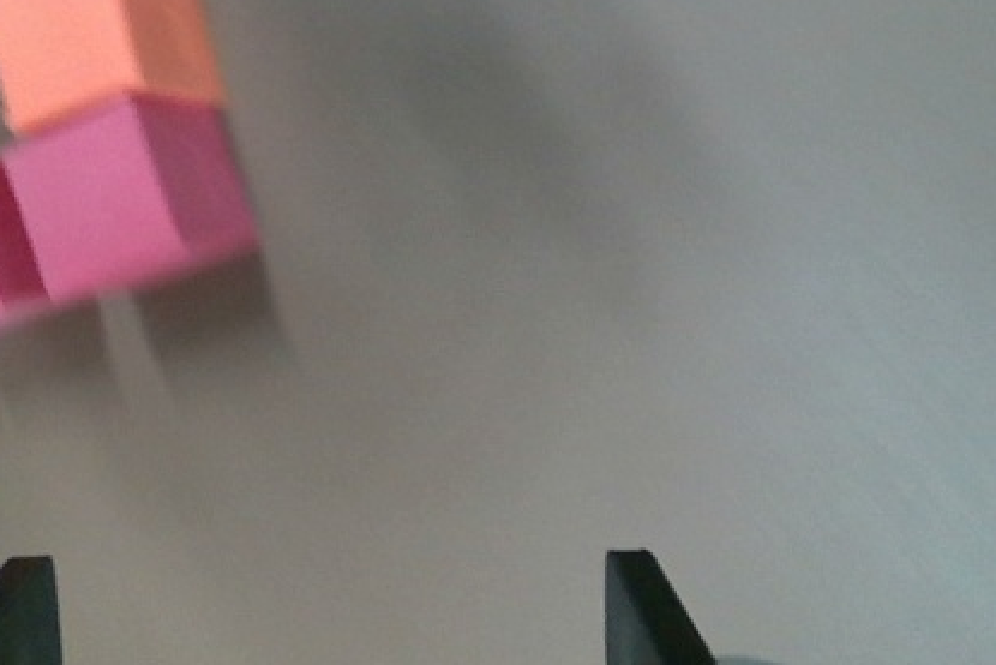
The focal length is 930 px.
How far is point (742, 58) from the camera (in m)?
0.319
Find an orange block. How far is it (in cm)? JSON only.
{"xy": [92, 18], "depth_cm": 32.3}
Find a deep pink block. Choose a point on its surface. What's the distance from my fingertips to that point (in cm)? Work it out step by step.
Where the fingertips would meet: pixel (333, 565), depth ≈ 16.4 cm
Deep pink block: pixel (130, 193), depth ≈ 32.1 cm
Forward = object depth − fingertip depth = 32.1 − 16.4 = 15.7 cm
Right of the fingertips ≈ -8.0 cm
Down from the fingertips ≈ -7.1 cm
Straight-line distance = √(forward² + right² + down²) = √(15.7² + (-8.0)² + (-7.1)²) = 19.0 cm
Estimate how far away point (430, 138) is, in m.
0.354
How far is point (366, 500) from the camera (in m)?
0.366
